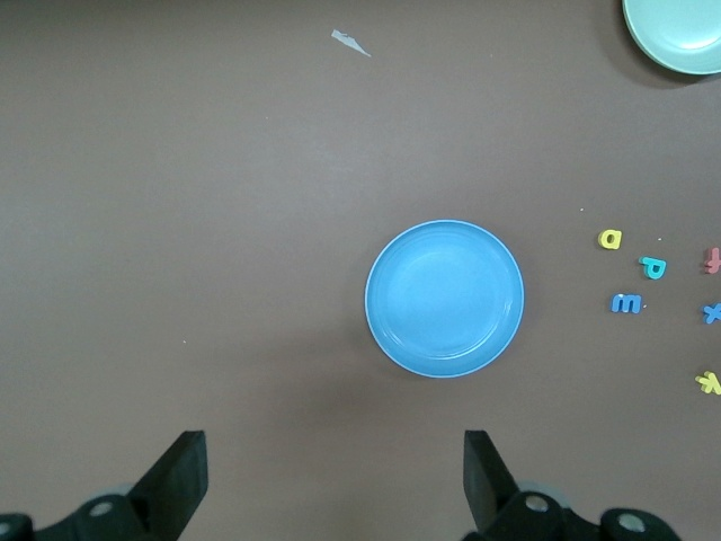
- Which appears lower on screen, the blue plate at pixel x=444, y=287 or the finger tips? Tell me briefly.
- In the frame, the finger tips appear lower than the blue plate at pixel x=444, y=287.
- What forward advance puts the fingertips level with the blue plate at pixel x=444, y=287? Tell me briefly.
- The blue plate at pixel x=444, y=287: 393 mm.
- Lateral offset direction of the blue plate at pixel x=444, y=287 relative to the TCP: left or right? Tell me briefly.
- Right for the blue plate at pixel x=444, y=287.
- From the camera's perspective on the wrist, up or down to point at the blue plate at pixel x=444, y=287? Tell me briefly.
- In the picture, up.
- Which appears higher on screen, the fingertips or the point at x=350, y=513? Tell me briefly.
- The fingertips are higher in the 2D image.
